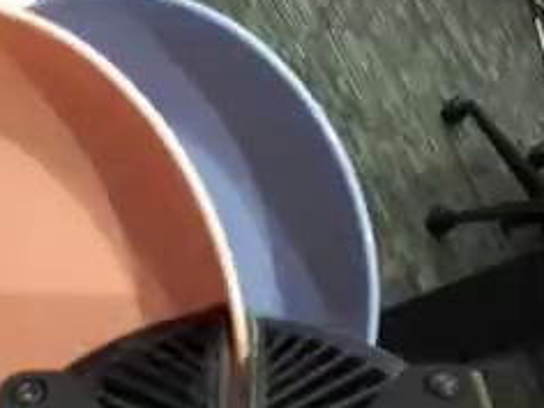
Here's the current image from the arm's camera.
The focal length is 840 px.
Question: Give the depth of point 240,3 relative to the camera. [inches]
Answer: 78.5 inches.

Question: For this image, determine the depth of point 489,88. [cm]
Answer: 266.2 centimetres.

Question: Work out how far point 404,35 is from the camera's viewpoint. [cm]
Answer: 243.7 centimetres.

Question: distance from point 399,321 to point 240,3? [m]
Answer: 0.862 metres.

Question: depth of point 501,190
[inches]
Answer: 97.4 inches.

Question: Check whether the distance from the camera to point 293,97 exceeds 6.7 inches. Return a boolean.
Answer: True

